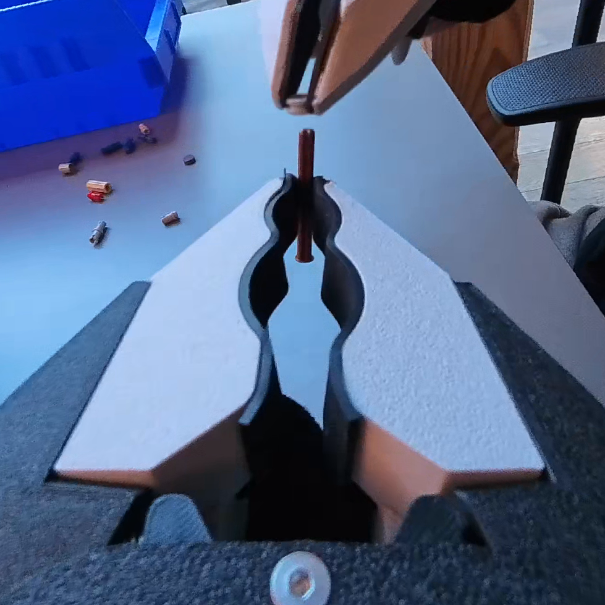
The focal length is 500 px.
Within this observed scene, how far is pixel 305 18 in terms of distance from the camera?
12.1 centimetres

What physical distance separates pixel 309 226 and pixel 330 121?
0.789 feet

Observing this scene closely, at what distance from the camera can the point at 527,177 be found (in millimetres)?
1277

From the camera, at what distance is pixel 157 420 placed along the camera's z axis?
0.241 ft

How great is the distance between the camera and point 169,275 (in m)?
0.10

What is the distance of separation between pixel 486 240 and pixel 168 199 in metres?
0.19

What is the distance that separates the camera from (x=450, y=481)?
2.62 inches

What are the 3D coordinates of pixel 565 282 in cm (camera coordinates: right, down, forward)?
(11.5, -1.0, 21.6)

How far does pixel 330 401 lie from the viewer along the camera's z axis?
84mm

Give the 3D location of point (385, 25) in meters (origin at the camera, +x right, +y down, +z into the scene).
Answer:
(0.021, -0.070, 0.116)

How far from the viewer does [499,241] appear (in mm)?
239

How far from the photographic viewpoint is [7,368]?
245mm

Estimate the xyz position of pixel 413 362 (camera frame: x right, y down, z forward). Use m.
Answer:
(0.018, 0.009, 0.082)

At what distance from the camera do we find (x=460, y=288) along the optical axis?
96mm
